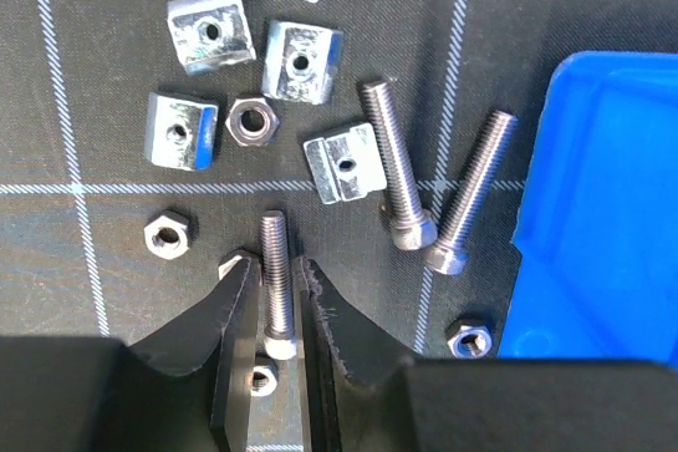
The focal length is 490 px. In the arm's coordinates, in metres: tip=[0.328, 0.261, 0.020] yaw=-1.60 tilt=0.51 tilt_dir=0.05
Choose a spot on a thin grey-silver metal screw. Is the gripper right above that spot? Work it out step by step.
Thin grey-silver metal screw: pixel (279, 272)
Spot straight below the gripper: (275, 268)
Gap right in the picture ≈ 0.001 m
Gap up in the picture ≈ -0.001 m
Picture right, in the arm's axes = (cos(yaw), sin(yaw)) = (cos(-1.60), sin(-1.60)) = (-0.029, -1.000)
Picture up, in the arm's axes = (-sin(yaw), cos(yaw)) = (1.000, -0.029)
Move = gap right * picture right + gap up * picture up = 0.001 * (-0.029, -1.000) + (-0.001) * (1.000, -0.029) = (-0.001, -0.001) m
New position = tip + move = (0.328, 0.261) + (-0.001, -0.001) = (0.327, 0.260) m
Length of the move = sqrt((-0.001)^2 + (-0.001)^2) = 0.001 m
Lined up (within 0.02 m)? 0.001 < 0.02, so yes
